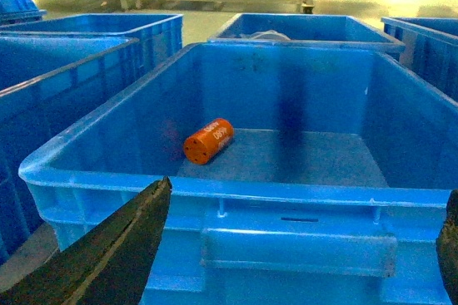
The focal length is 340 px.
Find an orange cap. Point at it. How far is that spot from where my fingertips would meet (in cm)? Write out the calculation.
Where the fingertips would meet: at (295, 190), depth ≈ 10.1 cm
Orange cap: at (208, 140), depth ≈ 49.8 cm
Forward = object depth - fingertip depth = 49.8 - 10.1 = 39.7 cm
Right of the fingertips ≈ -9.4 cm
Down from the fingertips ≈ 1.5 cm
Straight-line distance = √(forward² + right² + down²) = √(39.7² + (-9.4)² + 1.5²) = 40.8 cm
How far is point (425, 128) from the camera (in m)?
0.35
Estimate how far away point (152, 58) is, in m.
0.80
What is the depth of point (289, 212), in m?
0.18
